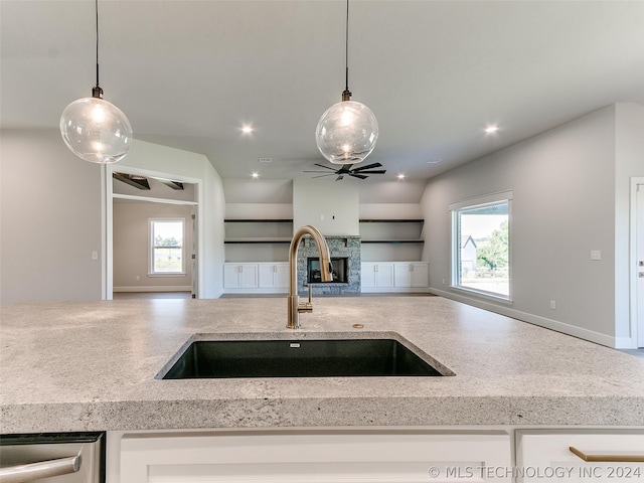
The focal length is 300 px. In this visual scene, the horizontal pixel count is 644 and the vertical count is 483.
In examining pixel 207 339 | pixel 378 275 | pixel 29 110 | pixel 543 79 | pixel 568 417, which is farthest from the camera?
pixel 378 275

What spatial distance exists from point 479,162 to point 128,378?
6.37 m

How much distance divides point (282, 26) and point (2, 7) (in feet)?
5.95

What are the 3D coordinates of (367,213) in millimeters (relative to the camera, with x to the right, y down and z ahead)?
(1278, -772, 8297)

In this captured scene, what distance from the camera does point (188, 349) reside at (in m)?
1.05

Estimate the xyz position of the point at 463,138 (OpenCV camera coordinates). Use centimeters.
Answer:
(218, -159, 459)

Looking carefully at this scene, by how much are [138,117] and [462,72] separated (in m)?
3.72

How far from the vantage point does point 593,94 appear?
3.17m

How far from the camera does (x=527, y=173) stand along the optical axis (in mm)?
4594

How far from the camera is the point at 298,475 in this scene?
0.61 meters

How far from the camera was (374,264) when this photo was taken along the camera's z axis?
25.4ft

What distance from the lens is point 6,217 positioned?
4.11m

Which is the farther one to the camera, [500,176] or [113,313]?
[500,176]

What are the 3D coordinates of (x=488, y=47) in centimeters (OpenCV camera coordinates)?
(135, -157, 241)

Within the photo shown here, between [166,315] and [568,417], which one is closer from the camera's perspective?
[568,417]

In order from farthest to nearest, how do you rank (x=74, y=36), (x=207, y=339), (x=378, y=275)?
(x=378, y=275)
(x=74, y=36)
(x=207, y=339)

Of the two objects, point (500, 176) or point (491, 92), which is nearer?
point (491, 92)

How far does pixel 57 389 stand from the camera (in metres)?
0.65

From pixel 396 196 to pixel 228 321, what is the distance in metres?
7.49

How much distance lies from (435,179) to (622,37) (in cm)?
515

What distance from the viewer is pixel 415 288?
7.89 meters

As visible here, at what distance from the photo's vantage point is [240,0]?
194cm

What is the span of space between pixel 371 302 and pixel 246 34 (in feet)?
7.13
